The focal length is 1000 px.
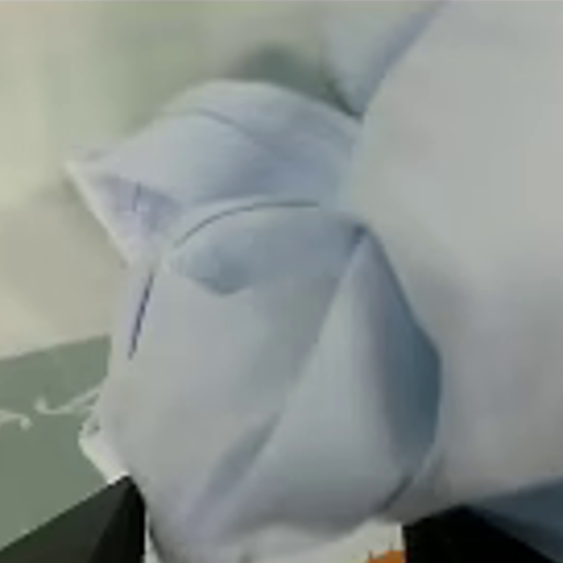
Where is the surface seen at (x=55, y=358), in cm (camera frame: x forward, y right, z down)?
(26.2, -6.0, 2.0)

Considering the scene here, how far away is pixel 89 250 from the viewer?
0.829 ft

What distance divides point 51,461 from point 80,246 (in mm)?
65

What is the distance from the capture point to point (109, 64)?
23.6 centimetres

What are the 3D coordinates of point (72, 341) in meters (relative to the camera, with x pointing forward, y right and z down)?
(0.262, -0.055, 0.016)

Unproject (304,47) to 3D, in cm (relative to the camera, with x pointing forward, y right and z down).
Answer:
(25.0, 0.6, -5.7)

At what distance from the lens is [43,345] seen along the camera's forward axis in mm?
260

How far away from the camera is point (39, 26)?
228mm

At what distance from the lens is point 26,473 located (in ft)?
0.898

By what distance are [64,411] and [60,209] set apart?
5.8 cm

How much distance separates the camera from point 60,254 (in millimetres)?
251

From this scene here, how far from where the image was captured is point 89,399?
0.887 feet

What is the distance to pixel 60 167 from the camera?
0.793 feet

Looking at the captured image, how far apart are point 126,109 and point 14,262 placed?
47mm

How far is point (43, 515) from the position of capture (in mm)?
280

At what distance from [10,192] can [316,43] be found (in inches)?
3.27

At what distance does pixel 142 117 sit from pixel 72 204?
2.7cm

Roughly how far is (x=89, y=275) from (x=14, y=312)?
2.1 cm
